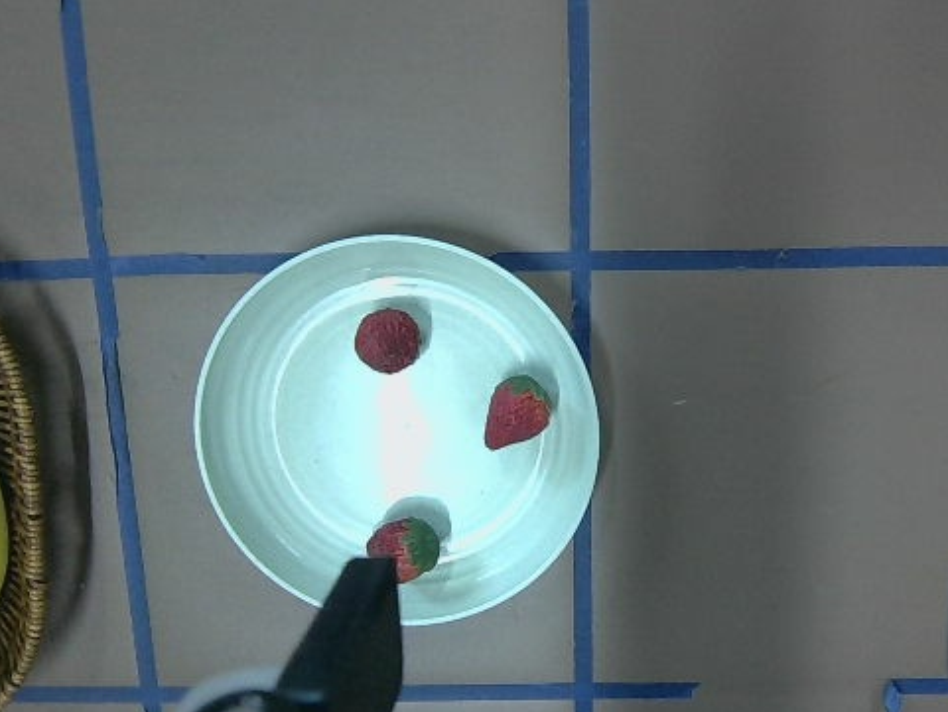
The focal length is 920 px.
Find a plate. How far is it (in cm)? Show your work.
Location: (322, 448)
Edges: (198, 385), (595, 468)
Size in the image = √((595 − 198)² + (468 − 385)²) = 406 px
True size ≈ 20.3 cm
Distance = focal length × true size ÷ size in the image = 920 × 20.3 ÷ 406 = 46.0 cm
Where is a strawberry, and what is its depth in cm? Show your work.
Location: (519, 413)
Edges: (518, 377), (518, 442)
Size in the image = 442 − 377 = 65 px
True size ≈ 3.3 cm
Distance = focal length × true size ÷ size in the image = 920 × 3.3 ÷ 65 = 46.7 cm
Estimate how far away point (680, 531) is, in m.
0.507
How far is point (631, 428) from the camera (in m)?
0.492
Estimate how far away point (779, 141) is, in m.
0.456
